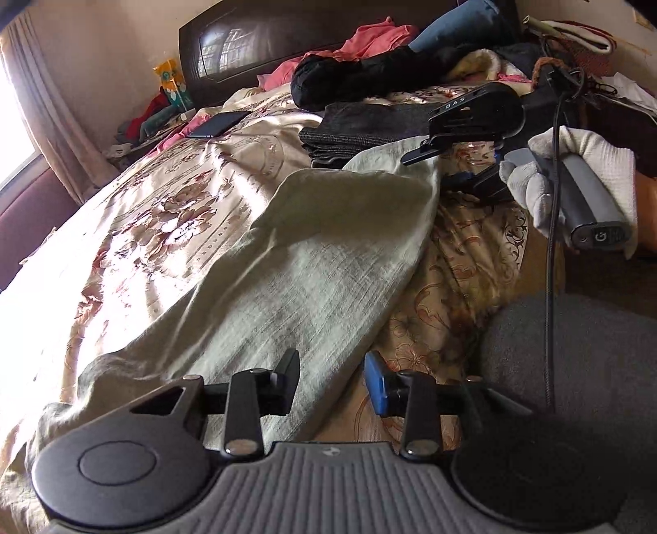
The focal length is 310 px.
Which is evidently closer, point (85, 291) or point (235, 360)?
point (235, 360)

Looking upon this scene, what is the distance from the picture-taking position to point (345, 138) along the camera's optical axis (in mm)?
370

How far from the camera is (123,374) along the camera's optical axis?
19.3cm

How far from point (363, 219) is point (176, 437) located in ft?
0.805

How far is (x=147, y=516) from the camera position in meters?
0.034

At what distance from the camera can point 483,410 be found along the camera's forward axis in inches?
2.82

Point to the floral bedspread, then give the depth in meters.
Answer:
[136,222], 0.462 meters

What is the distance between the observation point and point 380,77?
1.785 feet

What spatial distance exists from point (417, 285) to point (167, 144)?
109.9cm

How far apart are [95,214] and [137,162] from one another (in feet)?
1.805

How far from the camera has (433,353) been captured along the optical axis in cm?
19.1

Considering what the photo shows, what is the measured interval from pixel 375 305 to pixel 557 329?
0.421 ft

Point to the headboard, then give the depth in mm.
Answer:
(255, 41), 979 mm

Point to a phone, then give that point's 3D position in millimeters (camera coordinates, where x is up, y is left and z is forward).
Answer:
(218,123), at (543, 380, 880)

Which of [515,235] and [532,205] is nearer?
[532,205]

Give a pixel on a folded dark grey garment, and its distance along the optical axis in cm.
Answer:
(361, 127), 40.9 cm

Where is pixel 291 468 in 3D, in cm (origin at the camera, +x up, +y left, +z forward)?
(-3.7, 0.8, 5.4)

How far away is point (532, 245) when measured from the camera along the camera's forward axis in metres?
0.258

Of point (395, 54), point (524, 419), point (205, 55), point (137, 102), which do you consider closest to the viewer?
point (524, 419)

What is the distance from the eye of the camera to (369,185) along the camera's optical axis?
0.879ft

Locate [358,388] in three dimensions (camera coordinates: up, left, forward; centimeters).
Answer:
(-6.4, -1.7, 18.2)
